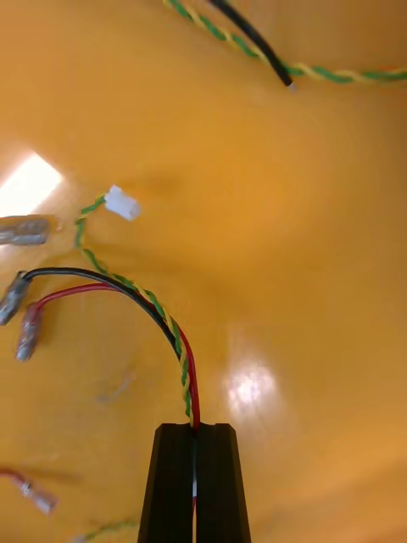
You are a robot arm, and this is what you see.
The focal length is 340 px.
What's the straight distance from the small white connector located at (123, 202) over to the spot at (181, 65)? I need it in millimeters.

37 mm

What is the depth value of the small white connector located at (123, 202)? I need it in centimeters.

9 cm

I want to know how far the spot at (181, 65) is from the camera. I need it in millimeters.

79 mm

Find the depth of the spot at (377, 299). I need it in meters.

0.10 m

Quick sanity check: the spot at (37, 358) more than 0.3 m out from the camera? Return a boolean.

false

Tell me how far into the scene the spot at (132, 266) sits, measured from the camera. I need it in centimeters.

10 cm

